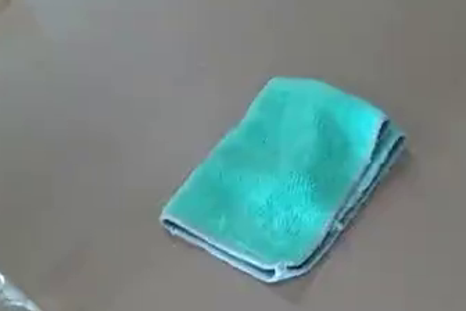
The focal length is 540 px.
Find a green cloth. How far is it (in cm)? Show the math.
Location: (282, 183)
Opposite edges: (222, 258), (349, 94)
Size in pixels = √((349 - 222)² + (258 - 94)²) = 207 px
Actual size ≈ 14.4 cm
Distance = focal length · actual size / size in pixels = 540 · 14.4 / 207 = 37.6 cm
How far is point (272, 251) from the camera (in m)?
0.34
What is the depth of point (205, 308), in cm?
33.1
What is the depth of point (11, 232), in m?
0.41
